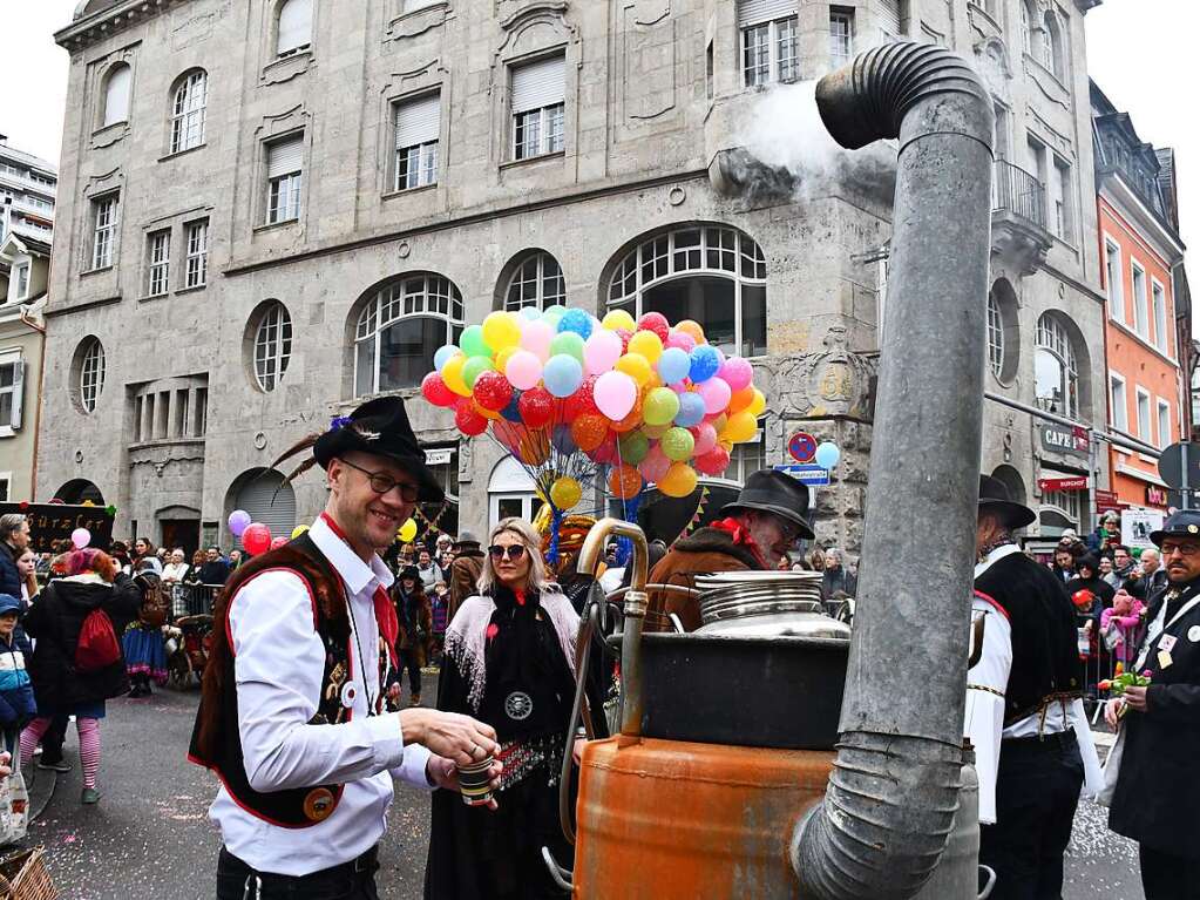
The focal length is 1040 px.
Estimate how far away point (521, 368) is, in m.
8.055
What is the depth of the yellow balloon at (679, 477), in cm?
887.5
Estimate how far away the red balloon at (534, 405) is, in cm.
818.8
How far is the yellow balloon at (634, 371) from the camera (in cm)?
800.8
